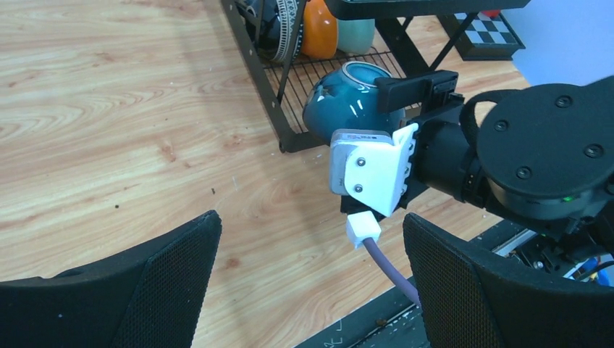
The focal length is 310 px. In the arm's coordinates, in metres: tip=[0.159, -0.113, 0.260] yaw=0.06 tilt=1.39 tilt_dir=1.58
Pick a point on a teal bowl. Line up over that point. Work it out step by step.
Teal bowl: pixel (342, 99)
Going straight down, the gripper lands at: (256, 295)
Gap right in the picture: about 0.053 m
Gap up in the picture: about 0.169 m
Picture right, in the arm's axes = (cos(yaw), sin(yaw)) = (cos(0.06), sin(0.06)) = (0.998, 0.060)
Picture up, in the arm's axes = (-sin(yaw), cos(yaw)) = (-0.060, 0.998)
Move = gap right * picture right + gap up * picture up = 0.053 * (0.998, 0.060) + 0.169 * (-0.060, 0.998) = (0.043, 0.172) m
Target = tip + move = (0.159, -0.113) + (0.043, 0.172) = (0.202, 0.059) m
Length of the move = sqrt(0.043^2 + 0.172^2) = 0.177 m
Lined up to begin with (within 0.02 m)? 0.177 >= 0.02, so no
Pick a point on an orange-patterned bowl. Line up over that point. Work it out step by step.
Orange-patterned bowl: pixel (321, 35)
Going straight down, the gripper lands at: (256, 295)
Gap right in the picture: about 0.050 m
Gap up in the picture: about 0.358 m
Picture right, in the arm's axes = (cos(yaw), sin(yaw)) = (cos(0.06), sin(0.06)) = (0.998, 0.060)
Picture up, in the arm's axes = (-sin(yaw), cos(yaw)) = (-0.060, 0.998)
Move = gap right * picture right + gap up * picture up = 0.050 * (0.998, 0.060) + 0.358 * (-0.060, 0.998) = (0.028, 0.360) m
Target = tip + move = (0.159, -0.113) + (0.028, 0.360) = (0.187, 0.247) m
Length of the move = sqrt(0.028^2 + 0.360^2) = 0.361 m
Lined up to begin with (within 0.02 m)? 0.361 >= 0.02, so no
